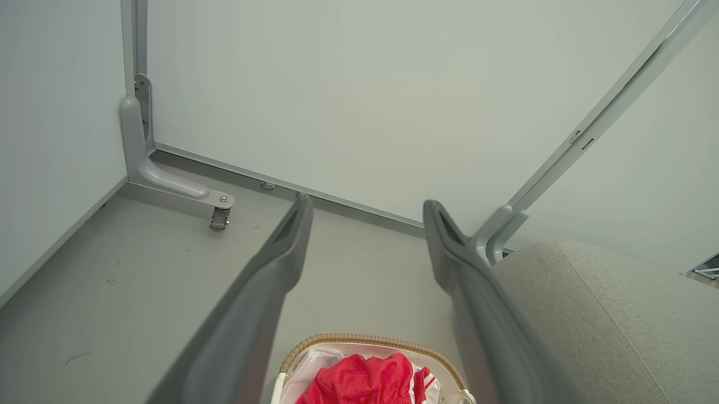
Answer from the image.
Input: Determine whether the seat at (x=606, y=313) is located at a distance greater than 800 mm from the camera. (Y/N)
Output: N
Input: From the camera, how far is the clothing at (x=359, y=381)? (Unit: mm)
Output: approx. 390 mm
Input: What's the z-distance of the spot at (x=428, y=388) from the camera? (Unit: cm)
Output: approx. 44.6 cm
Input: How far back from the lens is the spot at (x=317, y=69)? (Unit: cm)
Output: approx. 57.7 cm
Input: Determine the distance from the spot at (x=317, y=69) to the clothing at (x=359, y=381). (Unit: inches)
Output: approx. 23.1 in
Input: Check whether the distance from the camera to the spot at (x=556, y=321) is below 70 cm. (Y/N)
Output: Y
